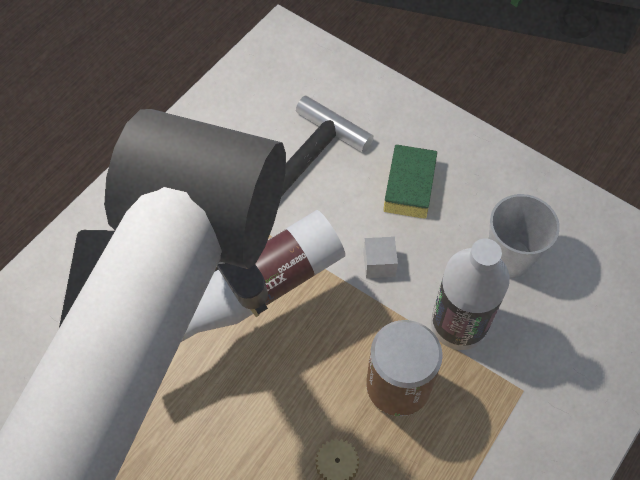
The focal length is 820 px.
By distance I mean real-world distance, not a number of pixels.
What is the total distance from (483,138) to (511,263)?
0.715 feet

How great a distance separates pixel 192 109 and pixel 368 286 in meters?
0.36

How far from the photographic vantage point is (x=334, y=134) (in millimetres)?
1082

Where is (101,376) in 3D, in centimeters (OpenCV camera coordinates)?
(-13.1, 8.2, 49.0)

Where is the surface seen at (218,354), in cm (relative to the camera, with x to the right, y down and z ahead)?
(-11.9, 13.4, 95.4)

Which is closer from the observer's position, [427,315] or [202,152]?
[202,152]

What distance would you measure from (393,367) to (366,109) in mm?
424

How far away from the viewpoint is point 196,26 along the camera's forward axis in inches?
84.60

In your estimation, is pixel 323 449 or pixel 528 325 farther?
pixel 528 325

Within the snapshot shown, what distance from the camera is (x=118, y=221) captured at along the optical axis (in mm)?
591

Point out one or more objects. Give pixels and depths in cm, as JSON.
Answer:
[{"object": "cup", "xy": [523, 231], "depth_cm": 100.1}, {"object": "can", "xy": [403, 367], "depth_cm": 83.0}]

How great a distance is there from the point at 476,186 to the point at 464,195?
0.071 feet

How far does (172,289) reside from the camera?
1.751ft

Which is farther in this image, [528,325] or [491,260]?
[528,325]

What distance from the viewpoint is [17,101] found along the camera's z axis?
2.04 m

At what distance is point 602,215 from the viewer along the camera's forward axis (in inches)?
40.94

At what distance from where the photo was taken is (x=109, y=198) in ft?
1.90

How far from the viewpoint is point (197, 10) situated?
2.17 meters
